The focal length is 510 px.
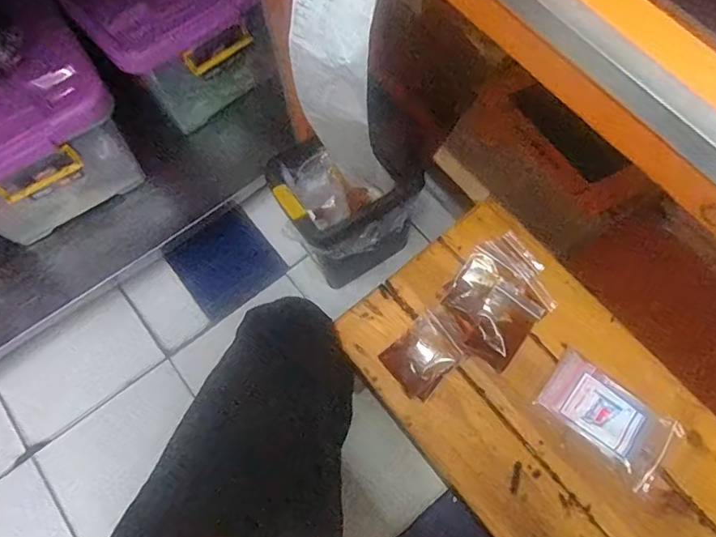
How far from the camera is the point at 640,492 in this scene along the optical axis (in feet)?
1.821

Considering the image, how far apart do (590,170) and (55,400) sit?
1070 millimetres

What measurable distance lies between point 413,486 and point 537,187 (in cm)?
60.3

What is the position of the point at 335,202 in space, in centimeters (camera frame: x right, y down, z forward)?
(-3.6, -11.4, 87.4)

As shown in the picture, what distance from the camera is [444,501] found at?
96.1 centimetres

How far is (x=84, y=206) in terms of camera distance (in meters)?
1.095

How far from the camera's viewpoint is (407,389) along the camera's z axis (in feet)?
2.009

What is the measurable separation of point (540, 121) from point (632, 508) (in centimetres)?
50.0

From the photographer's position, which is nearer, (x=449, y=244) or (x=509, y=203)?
(x=449, y=244)

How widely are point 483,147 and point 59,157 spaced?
711 millimetres

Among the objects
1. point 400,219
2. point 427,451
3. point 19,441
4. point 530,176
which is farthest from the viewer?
point 19,441

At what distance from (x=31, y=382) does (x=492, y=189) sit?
961 millimetres

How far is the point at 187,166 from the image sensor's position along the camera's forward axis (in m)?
1.179

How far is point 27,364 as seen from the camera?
1.056 metres

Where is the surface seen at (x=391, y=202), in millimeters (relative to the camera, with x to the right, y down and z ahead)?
(61, -116, 898)

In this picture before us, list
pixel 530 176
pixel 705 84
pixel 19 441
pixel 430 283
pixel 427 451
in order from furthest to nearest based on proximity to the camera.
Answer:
1. pixel 19 441
2. pixel 530 176
3. pixel 430 283
4. pixel 427 451
5. pixel 705 84

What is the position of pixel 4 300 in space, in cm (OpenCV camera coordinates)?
(-74.5, 6.6, 112.8)

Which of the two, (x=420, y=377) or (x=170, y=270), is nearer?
(x=420, y=377)

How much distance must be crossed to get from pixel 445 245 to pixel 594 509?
1.157ft

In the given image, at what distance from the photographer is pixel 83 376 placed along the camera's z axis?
1074 millimetres

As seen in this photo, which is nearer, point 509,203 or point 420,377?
point 420,377

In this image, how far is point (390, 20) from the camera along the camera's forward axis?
703 mm

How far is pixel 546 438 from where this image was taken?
23.14 inches
